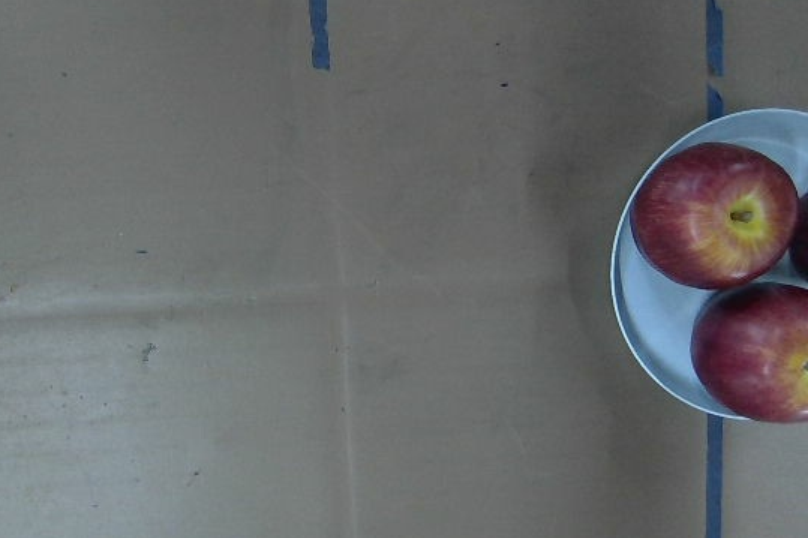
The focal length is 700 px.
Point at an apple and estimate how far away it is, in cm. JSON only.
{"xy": [715, 207], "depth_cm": 35.4}
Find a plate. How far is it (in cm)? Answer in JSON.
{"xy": [655, 310], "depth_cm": 42.2}
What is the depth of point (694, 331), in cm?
41.4
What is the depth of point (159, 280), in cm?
42.2
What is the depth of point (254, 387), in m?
0.431
